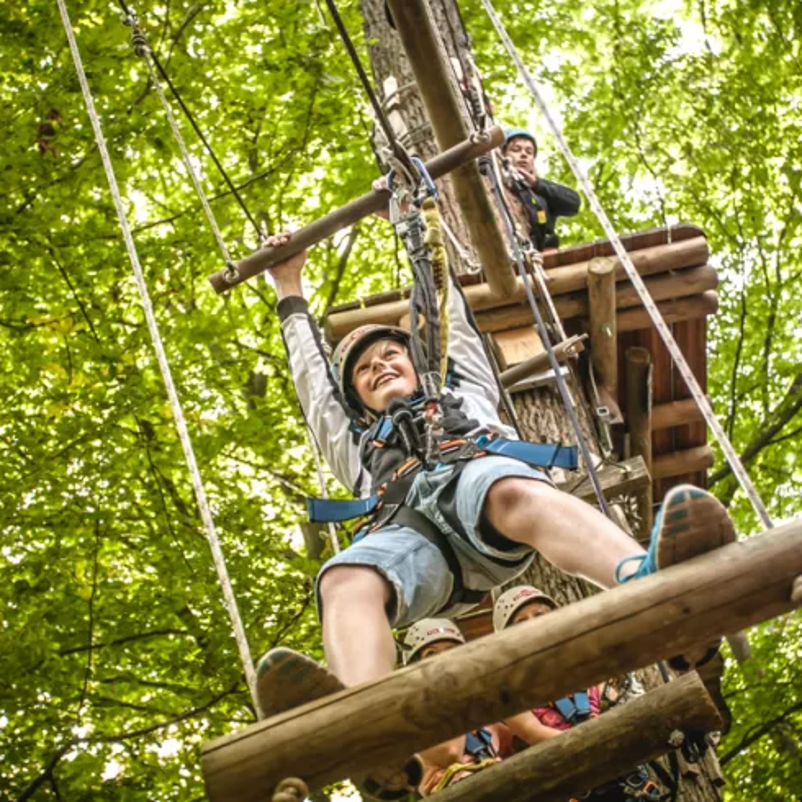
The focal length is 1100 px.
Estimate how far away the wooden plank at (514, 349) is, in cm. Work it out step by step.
Edges: (497, 352), (539, 336)
Real size ≈ 20.0 cm
Apparent size = √((539 - 497)² + (352 - 336)²) = 45 px
Distance = focal length · real size / apparent size = 1100 · 20.0 / 45 = 488.9 cm
